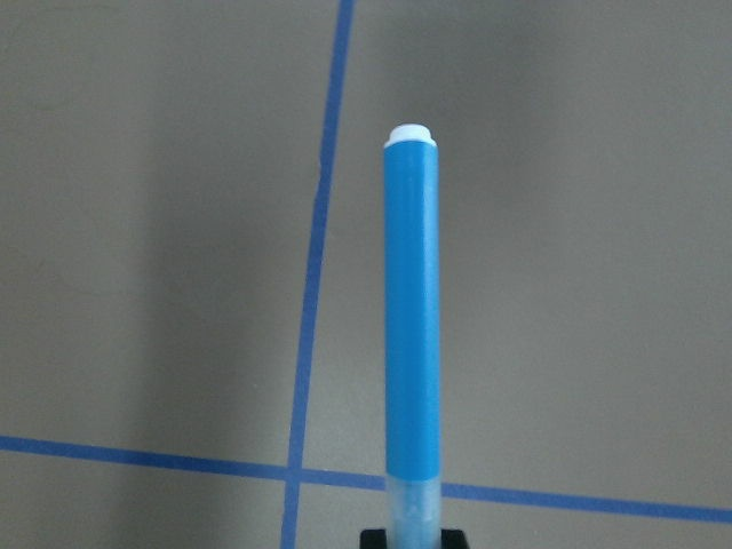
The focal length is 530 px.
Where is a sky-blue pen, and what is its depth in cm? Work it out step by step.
Position in the image: (410, 149)
Opposite edges: (385, 337), (438, 336)
Apparent size = √((438 - 385)² + (337 - 336)²) = 53 px
Actual size ≈ 1.4 cm
Distance from the camera = focal length × actual size / apparent size = 530 × 1.4 / 53 = 14.0 cm
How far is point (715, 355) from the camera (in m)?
0.35
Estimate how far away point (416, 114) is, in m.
0.35
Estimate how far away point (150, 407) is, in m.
0.37
